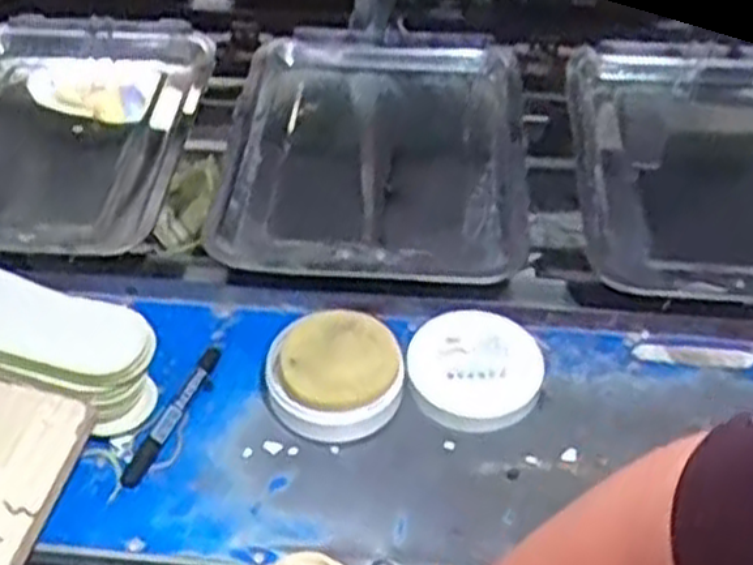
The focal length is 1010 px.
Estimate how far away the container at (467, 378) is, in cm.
78.3
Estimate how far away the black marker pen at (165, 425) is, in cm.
78.3
